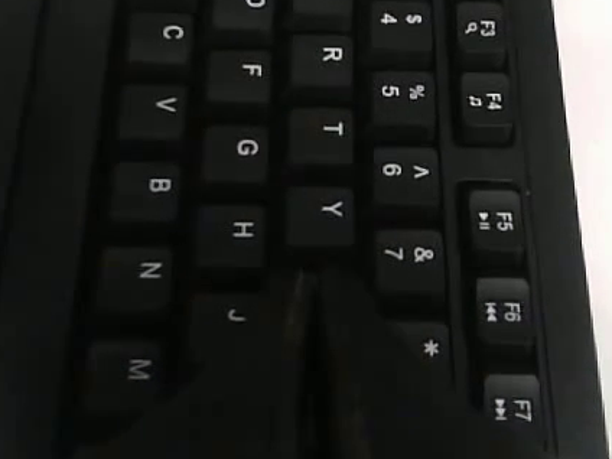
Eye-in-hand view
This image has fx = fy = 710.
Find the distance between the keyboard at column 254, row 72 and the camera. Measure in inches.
6.4 inches.
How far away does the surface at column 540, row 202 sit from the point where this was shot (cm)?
15.7 centimeters.
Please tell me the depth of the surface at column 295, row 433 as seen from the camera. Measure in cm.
7.1 centimeters.
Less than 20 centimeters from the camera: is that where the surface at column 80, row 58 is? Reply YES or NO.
YES.
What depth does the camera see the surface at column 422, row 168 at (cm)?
15.6 centimeters.
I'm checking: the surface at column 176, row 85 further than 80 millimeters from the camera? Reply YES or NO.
YES.
